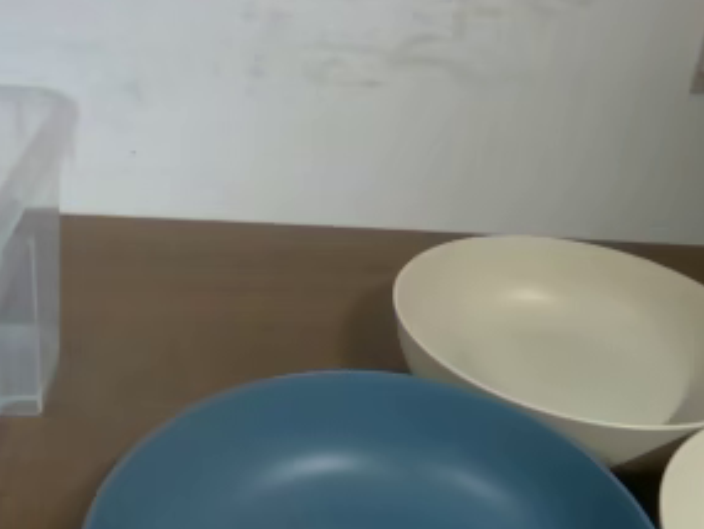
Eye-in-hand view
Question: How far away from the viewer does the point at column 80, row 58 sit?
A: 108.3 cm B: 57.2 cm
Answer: B

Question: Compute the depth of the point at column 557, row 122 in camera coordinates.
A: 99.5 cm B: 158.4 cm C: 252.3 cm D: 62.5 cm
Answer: D

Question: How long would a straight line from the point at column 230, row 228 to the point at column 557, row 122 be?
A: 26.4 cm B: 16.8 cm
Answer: A

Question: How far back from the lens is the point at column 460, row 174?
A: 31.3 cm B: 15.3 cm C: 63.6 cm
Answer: C

